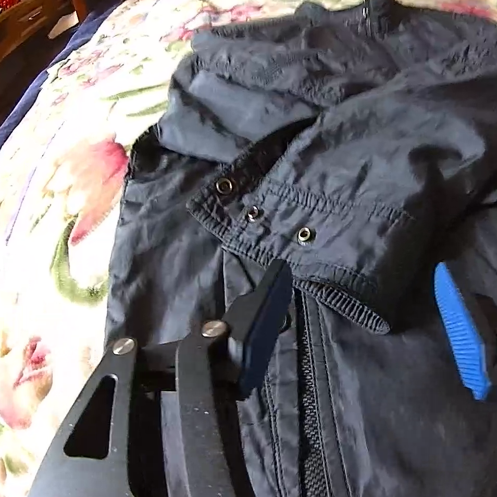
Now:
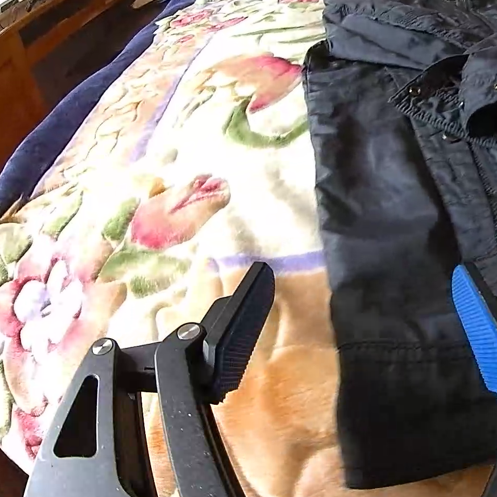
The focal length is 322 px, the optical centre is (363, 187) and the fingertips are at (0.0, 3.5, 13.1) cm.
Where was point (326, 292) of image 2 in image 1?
out of view
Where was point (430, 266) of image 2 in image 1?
out of view
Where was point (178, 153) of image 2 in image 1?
[18, 294]
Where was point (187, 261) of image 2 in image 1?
[32, 453]
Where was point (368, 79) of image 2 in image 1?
[190, 195]
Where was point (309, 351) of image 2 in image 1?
out of view
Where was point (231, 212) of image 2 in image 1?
[52, 403]
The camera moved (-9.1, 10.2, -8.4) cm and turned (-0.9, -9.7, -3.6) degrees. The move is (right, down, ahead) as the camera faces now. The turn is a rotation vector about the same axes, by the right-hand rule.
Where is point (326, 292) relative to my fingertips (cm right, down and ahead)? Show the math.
Same point in image 1: out of view, so can't triangulate
Depth ≈ 15.8 cm
Right of the camera ≈ -1.9 cm
Down from the camera ≈ 5.3 cm
From the fingertips = (right, down, depth) − fingertips = (-1.9, 5.3, 15.8) − (0.0, 3.5, 13.1) = (-1.9, 1.8, 2.7) cm
Between the fingers? no
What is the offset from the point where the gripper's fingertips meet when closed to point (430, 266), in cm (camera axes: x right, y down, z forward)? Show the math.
Same point in image 1: out of view, so can't triangulate
Depth ≈ 15.2 cm
Right of the camera ≈ 3.3 cm
Down from the camera ≈ 3.9 cm
From the fingertips = (right, down, depth) − fingertips = (3.3, 3.9, 15.2) − (0.0, 3.5, 13.1) = (3.3, 0.4, 2.1) cm
Between the fingers? no
